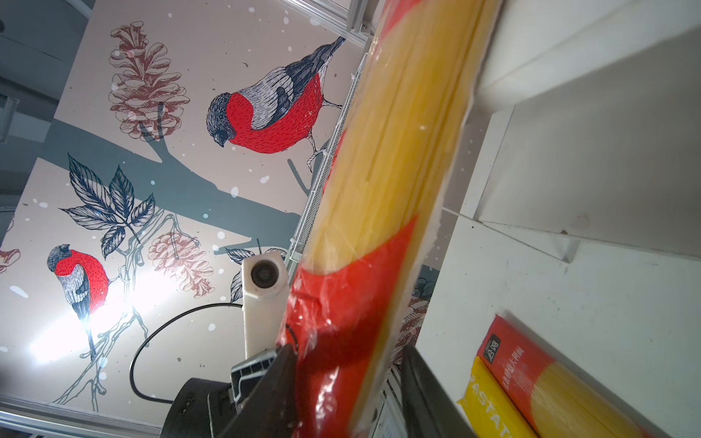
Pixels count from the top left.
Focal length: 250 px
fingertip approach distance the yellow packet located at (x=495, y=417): 0.13 m
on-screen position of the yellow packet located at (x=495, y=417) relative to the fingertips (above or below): below
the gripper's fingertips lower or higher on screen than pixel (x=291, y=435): higher
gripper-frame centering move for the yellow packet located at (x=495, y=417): 0.21 m right; 0.31 m down
